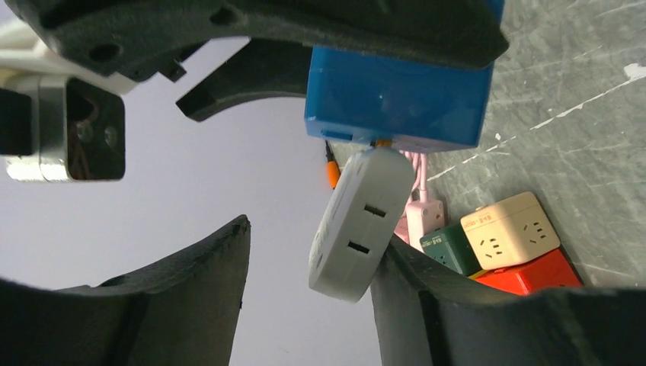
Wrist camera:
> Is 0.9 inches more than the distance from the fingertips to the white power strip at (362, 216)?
no
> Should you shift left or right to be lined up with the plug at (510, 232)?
right
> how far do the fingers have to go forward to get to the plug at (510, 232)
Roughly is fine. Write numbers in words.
three inches
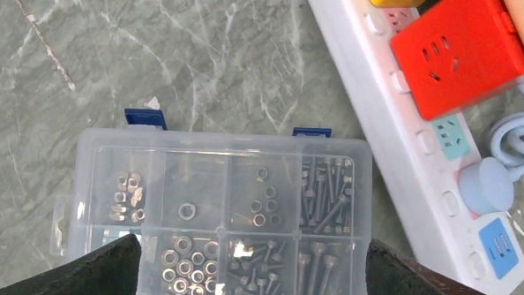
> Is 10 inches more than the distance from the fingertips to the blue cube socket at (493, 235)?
yes
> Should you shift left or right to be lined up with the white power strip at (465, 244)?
right
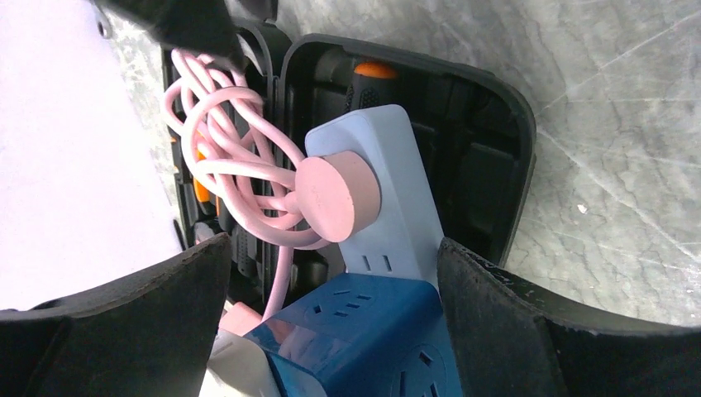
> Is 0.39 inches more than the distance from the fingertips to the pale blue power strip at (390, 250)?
no
